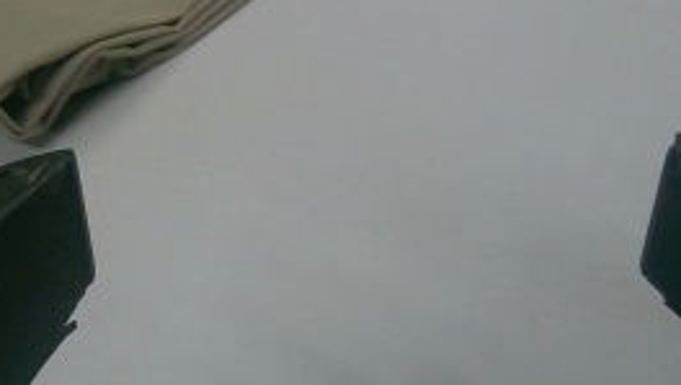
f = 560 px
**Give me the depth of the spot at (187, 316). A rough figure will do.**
approx. 16 centimeters

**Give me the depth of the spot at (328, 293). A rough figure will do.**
approx. 16 centimeters

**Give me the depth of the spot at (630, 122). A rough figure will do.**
approx. 19 centimeters

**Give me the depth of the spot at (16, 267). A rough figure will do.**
approx. 7 centimeters

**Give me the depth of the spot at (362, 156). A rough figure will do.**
approx. 19 centimeters

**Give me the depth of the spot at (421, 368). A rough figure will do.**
approx. 14 centimeters

